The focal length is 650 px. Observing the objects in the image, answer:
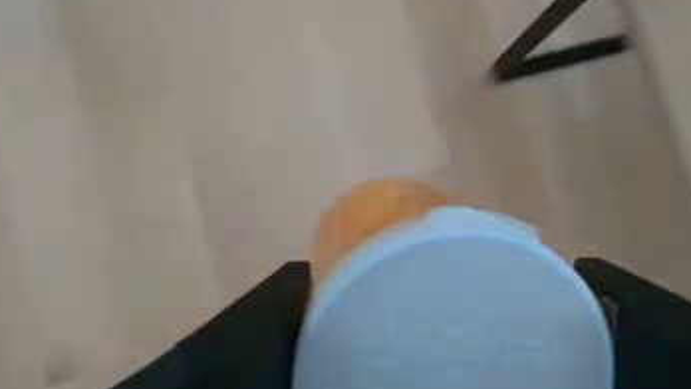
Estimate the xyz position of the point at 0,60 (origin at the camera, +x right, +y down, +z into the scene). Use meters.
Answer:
(-0.187, -0.073, 0.358)

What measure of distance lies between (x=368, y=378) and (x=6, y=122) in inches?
13.10

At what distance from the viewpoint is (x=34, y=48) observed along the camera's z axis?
36.0 centimetres

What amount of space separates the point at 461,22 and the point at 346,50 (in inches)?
2.79

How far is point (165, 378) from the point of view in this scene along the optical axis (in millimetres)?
68

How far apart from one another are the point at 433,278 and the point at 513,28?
0.326 metres

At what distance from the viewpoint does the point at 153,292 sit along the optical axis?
1.131ft

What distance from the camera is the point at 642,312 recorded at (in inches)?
3.21

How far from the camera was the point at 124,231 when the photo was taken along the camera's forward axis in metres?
0.349

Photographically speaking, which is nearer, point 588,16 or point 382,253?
point 382,253

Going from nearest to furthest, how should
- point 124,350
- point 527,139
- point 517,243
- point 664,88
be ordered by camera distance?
point 517,243 < point 664,88 < point 124,350 < point 527,139

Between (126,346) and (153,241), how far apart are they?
0.183 ft

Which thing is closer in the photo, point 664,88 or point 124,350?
point 664,88

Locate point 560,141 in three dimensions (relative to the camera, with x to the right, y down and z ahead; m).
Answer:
(0.126, -0.031, 0.367)

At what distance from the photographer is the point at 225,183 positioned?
0.355 metres

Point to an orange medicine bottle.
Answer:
(382,209)

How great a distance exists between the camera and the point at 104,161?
35.3 centimetres

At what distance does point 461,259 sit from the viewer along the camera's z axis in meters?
0.082
